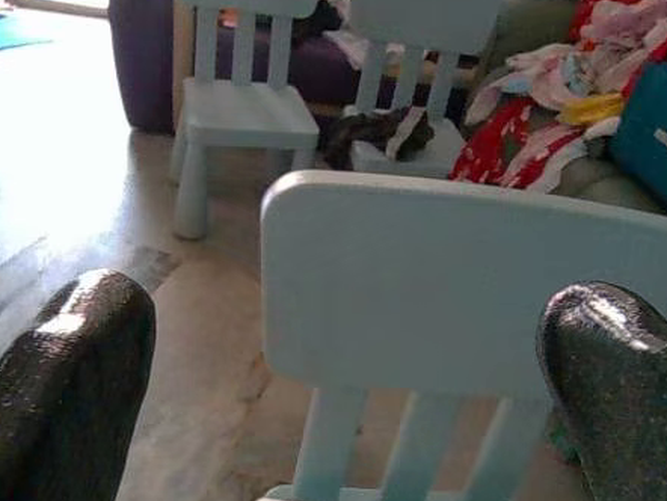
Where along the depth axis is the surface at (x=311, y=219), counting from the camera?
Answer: About 43.9 centimeters
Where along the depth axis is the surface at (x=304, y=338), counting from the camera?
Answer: About 48.9 centimeters
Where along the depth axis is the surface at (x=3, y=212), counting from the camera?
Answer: About 134.3 centimeters
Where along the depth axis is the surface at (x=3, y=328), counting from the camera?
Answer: About 107.4 centimeters
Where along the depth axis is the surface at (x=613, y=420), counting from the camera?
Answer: About 8.4 centimeters
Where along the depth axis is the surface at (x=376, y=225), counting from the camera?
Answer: About 44.6 centimeters
